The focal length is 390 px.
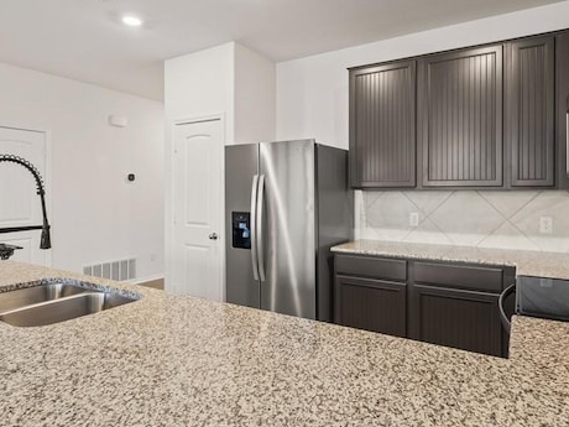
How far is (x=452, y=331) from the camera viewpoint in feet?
8.39

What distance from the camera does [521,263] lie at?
236cm

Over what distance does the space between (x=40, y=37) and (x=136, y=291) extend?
3127 mm

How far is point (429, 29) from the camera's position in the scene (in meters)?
3.23

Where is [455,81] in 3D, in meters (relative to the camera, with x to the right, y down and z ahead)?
(1.27, -0.98, 2.78)

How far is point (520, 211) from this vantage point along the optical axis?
2.87m

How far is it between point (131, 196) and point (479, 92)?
4651mm

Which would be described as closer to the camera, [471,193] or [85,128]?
[471,193]

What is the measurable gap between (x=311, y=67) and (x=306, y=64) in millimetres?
71

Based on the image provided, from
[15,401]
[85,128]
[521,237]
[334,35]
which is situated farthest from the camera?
[85,128]

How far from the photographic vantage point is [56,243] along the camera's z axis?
467cm

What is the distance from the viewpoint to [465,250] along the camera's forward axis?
2.85 metres

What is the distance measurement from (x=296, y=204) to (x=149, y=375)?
7.16 ft

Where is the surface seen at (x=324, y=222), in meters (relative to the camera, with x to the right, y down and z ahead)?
(0.32, 0.07, 3.03)

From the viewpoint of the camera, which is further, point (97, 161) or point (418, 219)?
point (97, 161)

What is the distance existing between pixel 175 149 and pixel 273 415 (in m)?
3.68

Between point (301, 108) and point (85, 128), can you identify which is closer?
point (301, 108)

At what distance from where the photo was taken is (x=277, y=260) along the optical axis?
3075 millimetres

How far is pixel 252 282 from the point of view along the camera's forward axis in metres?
3.21

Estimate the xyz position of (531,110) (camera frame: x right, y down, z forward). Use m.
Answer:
(1.67, -0.70, 2.53)

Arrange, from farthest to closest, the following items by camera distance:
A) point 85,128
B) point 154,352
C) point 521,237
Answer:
point 85,128 > point 521,237 > point 154,352

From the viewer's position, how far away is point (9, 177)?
14.2 feet

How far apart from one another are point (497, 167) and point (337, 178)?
3.96 ft
